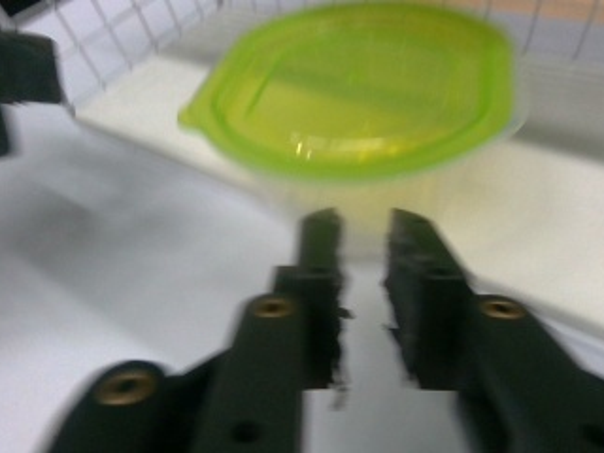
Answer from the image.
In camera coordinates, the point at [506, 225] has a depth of sixteen centimetres.
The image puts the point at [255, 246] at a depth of twenty centimetres.
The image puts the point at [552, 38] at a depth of twenty-four centimetres.
